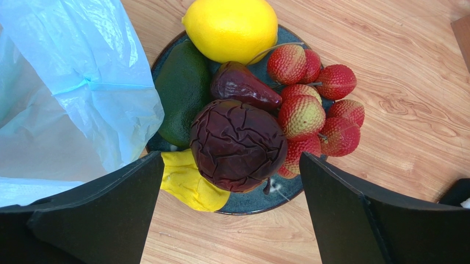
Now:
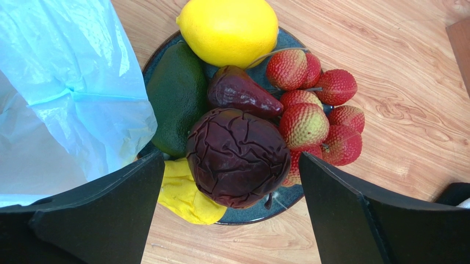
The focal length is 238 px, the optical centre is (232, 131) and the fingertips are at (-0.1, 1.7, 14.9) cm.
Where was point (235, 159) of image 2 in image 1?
[233, 144]
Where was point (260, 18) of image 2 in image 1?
[259, 16]
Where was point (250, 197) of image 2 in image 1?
[248, 180]
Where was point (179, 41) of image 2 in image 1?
[185, 40]
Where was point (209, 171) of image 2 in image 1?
[209, 156]
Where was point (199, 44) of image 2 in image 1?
[202, 42]
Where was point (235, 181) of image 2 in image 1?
[233, 165]
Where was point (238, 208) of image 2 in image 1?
[238, 192]
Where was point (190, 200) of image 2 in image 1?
[194, 187]
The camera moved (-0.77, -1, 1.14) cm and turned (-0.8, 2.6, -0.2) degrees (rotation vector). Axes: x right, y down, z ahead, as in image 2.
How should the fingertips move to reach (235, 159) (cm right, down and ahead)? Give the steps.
Same point in image 1: (233, 144)
Lens distortion: small
Corrected for the turn = (233, 144) rotated by (0.8, -2.6, 0.2) degrees = (222, 141)
Shift in y = 141 − 159 = -18 px
Pixels from centre = 141 − 131 = 10 px
Depth = (focal length × move down − pixels from centre × move ahead) / shift = (238 × (-1) − 10 × 1.14) / (-18) = (-238 − 11.4) / (-18) = -249.4 / (-18) = 13.9 cm
Right of the camera = (x − centre x) × depth / focal length = (235 − 232) × 13.9 / 238 = 0.2 cm
Down from the camera = (y − centre y) × depth / focal length = (159 − 131) × 13.9 / 238 = 1.6 cm
From the fingertips = (right, down, depth) − fingertips = (0.2, 1.6, 13.9) − (-0.1, 1.7, 14.9) = (0.3, -0.1, -1.0) cm
Between the fingers? yes
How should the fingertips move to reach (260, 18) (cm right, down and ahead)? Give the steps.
Same point in image 1: (259, 16)
Lens distortion: small
Corrected for the turn = (259, 16) rotated by (0.8, -2.6, 0.2) degrees = (249, 12)
Shift in x = 249 − 260 = -11 px
Pixels from centre = 249 − 232 = 17 px
Depth = (focal length × move right − pixels from centre × move ahead) / shift = (238 × (-0.77) − 17 × 1.14) / (-11) = (-183.26 − 19.38) / (-11) = -202.64 / (-11) = 18.4 cm
Right of the camera = (x − centre x) × depth / focal length = (260 − 232) × 18.4 / 238 = 2.2 cm
Down from the camera = (y − centre y) × depth / focal length = (18 − 131) × 18.4 / 238 = -8.7 cm
From the fingertips = (right, down, depth) − fingertips = (2.2, -8.7, 18.4) − (-0.1, 1.7, 14.9) = (2.3, -10.4, 3.5) cm
Between the fingers? no
